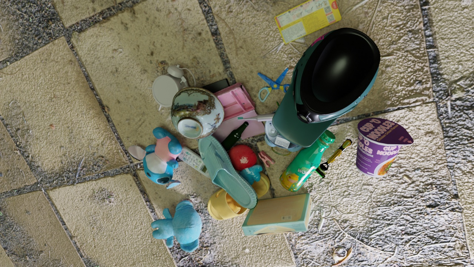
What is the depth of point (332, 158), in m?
0.96
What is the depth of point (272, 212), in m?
1.02
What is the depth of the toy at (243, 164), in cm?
104.8
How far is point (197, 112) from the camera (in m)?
0.92
